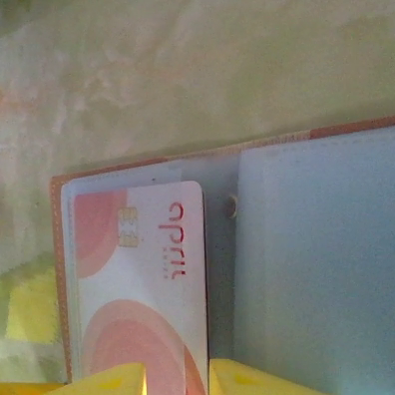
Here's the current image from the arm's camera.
How much should the end effector move right or left, up or down, and forward or back to get to the card holder at 347,287? Give it in cm.
Answer: Right: 3.4 centimeters / up: 2.9 centimeters / back: 0.4 centimeters
